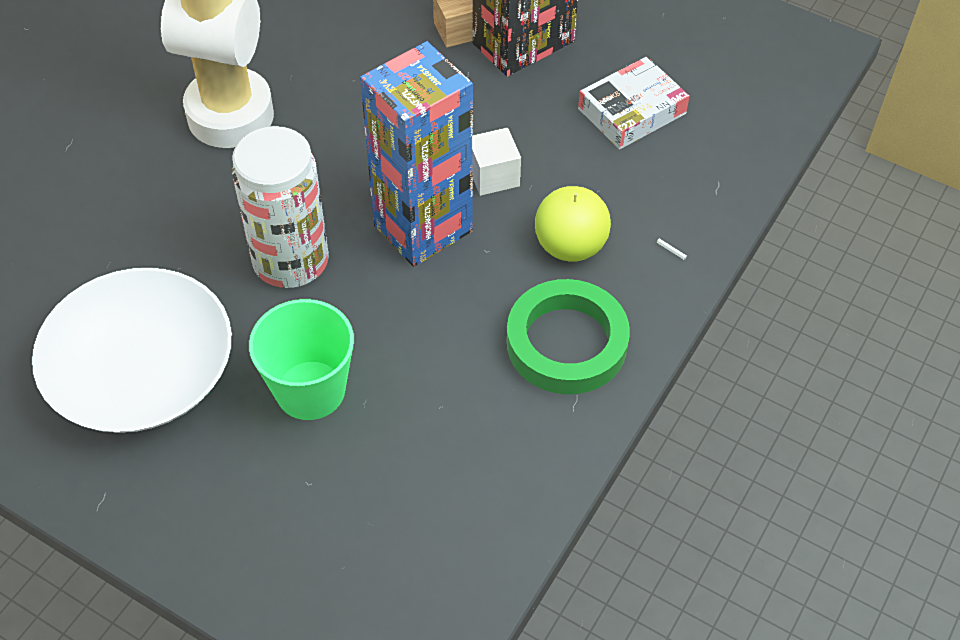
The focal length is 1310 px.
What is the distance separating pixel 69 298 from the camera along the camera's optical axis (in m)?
1.176

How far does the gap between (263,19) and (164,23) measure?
23.0cm

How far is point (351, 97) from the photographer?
1.376 m

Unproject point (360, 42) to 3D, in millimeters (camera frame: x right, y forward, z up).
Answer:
(-129, 1424, 301)

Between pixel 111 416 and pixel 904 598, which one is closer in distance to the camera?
pixel 111 416

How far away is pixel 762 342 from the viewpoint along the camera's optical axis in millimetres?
2211

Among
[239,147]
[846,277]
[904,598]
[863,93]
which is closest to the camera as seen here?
[239,147]

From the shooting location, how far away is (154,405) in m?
1.155

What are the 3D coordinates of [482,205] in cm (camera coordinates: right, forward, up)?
(0.2, 129.3, 11.3)

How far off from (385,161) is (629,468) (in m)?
1.031

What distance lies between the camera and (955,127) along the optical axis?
7.556ft

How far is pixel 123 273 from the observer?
1.192 meters

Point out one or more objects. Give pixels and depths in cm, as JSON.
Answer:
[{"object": "block", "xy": [495, 162], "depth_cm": 127.0}]

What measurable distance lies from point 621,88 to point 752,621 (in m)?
0.928

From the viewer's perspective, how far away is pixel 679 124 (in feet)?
4.454

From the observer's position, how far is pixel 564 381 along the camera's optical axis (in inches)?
45.36

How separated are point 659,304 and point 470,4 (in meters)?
0.406

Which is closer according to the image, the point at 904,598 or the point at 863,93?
the point at 904,598
